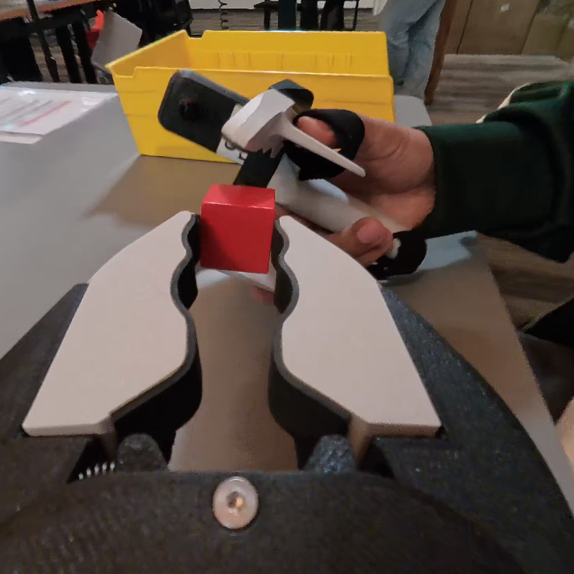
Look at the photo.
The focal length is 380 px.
<question>Which is nearer to us in this shot, the glossy red cube seen at (237,234) or pixel (387,413)?</question>
<answer>pixel (387,413)</answer>
<question>Looking at this photo, what's the depth of pixel (453,388)?</question>
<answer>around 7.5 centimetres</answer>
<question>Distance from camera: which is greater, pixel (244,64) or pixel (265,407)?</question>
<answer>pixel (244,64)</answer>
<question>What's the as-the-crow-flies distance from the glossy red cube seen at (237,234) to pixel (453,388)?</question>
<answer>around 7.9 centimetres</answer>
<question>Does pixel (232,391) fall at a range of less than 40 centimetres from the camera?</question>
<answer>yes</answer>
